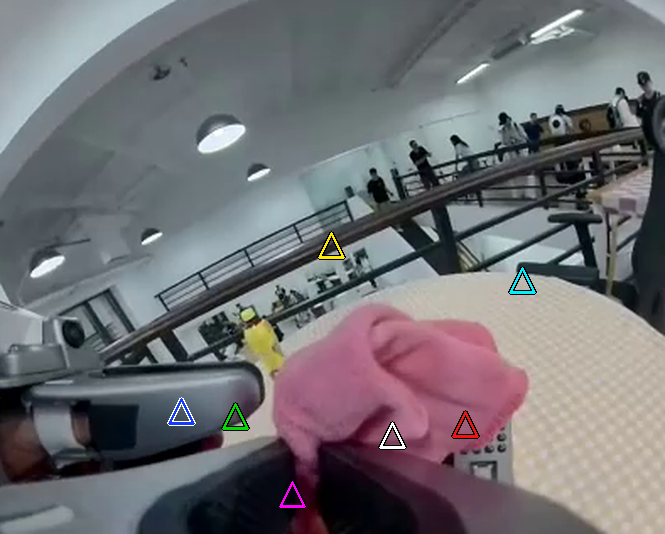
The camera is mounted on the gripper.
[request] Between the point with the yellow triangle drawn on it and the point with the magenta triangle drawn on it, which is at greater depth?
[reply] The point with the yellow triangle drawn on it
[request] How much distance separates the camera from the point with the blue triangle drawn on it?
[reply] 7.8 cm
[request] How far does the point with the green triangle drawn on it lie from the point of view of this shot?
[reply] 9.1 cm
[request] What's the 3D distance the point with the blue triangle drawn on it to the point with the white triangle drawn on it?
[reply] 7.9 cm
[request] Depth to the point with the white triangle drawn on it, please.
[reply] 6.7 cm
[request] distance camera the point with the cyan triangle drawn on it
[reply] 53.3 cm
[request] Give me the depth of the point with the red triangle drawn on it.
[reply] 7.2 cm
